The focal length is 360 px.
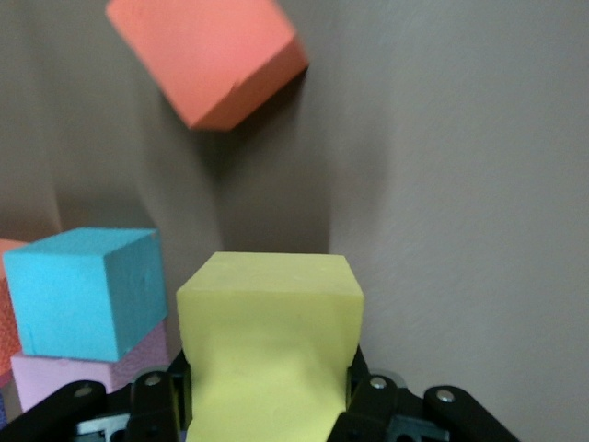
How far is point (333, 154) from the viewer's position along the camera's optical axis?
0.211 metres

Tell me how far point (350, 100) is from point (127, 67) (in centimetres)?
13.6

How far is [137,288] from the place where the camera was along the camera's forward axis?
0.213 meters

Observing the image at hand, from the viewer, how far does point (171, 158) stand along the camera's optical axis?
0.736 feet

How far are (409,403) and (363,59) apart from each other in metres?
0.171

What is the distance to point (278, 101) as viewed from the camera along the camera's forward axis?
20.8 cm

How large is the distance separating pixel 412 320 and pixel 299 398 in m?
0.125

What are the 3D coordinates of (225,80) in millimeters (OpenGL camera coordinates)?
(-31, 61, -151)

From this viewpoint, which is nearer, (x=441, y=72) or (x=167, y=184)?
(x=441, y=72)

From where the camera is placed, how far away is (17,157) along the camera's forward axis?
23.8cm

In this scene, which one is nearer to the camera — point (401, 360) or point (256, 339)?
point (256, 339)

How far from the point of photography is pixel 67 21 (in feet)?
0.699

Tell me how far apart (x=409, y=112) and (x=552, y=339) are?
165mm

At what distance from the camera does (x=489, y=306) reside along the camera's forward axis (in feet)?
0.719

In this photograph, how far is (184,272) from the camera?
0.242 metres

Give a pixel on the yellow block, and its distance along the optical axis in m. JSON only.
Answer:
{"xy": [271, 322], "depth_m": 0.122}

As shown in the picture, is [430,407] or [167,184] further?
[167,184]

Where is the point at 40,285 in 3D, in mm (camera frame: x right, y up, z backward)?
(-137, -32, -188)
